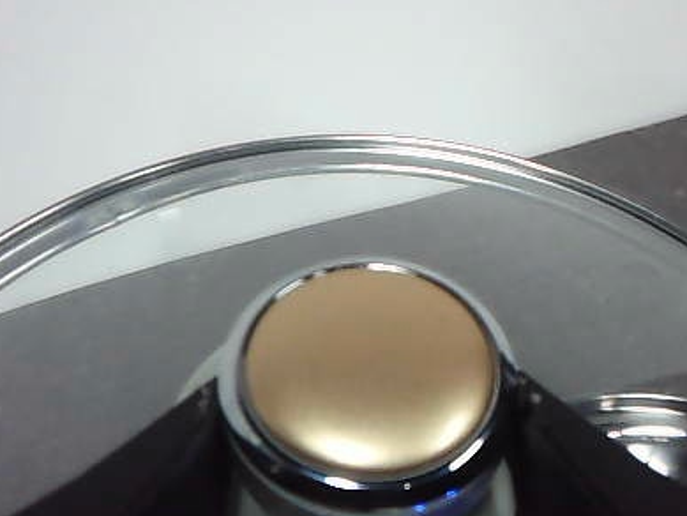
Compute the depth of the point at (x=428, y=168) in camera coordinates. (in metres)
0.264 m

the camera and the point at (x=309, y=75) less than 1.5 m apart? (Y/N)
Y

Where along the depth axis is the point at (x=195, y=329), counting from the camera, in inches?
28.9 in

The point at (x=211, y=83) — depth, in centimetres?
73.0 cm

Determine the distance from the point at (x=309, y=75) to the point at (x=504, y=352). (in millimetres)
664 mm

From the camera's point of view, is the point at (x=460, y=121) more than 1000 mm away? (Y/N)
N

